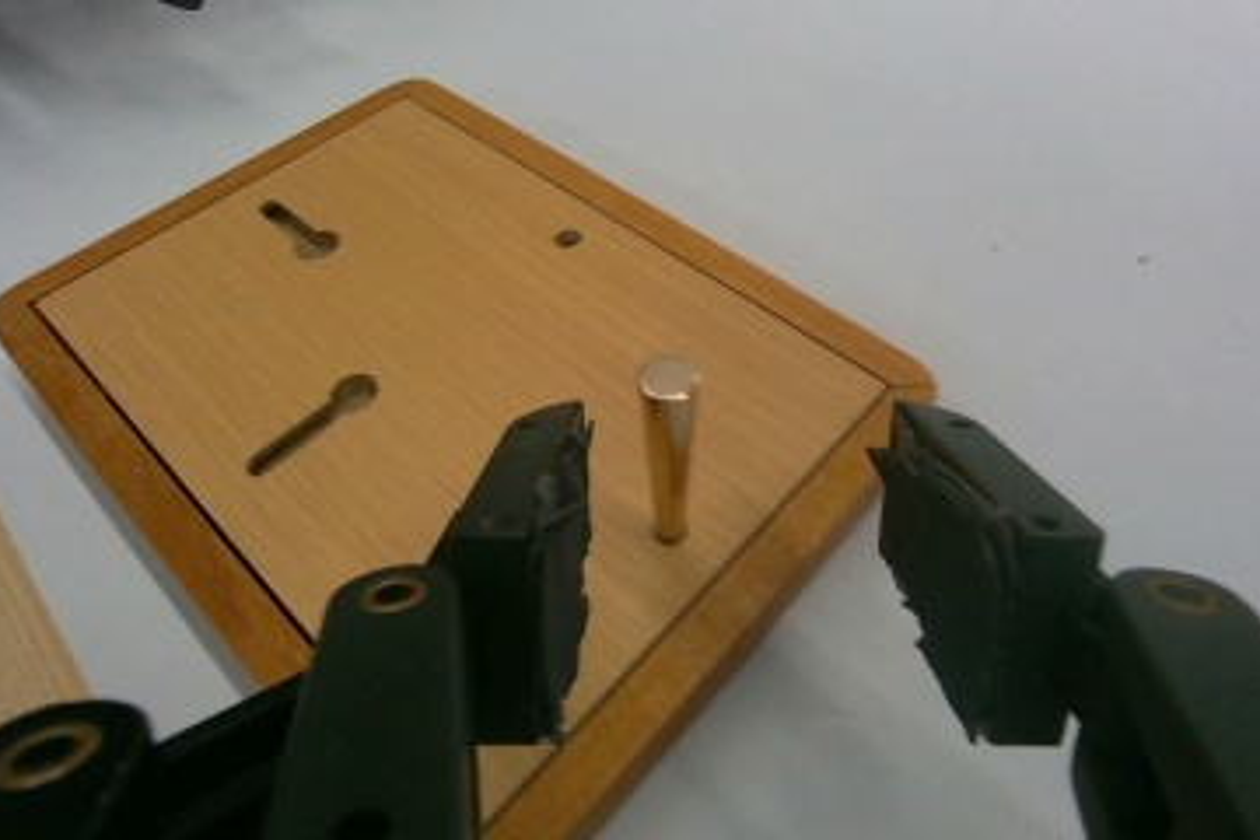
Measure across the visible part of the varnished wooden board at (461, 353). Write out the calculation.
Real size ≈ 13.6 cm
Edges: (257, 666), (583, 169)
Size in the image = √((583 − 257)² + (666 − 169)²) = 594 px
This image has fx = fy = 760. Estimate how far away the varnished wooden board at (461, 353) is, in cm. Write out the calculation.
Distance from the camera = focal length × real size / size in the image = 760 × 13.6 / 594 = 17.4 cm
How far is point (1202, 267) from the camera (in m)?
0.19
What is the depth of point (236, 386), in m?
0.17
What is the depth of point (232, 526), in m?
0.15
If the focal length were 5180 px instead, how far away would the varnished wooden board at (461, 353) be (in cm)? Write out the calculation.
Distance from the camera = focal length × real size / size in the image = 5180 × 13.6 / 594 = 118.6 cm
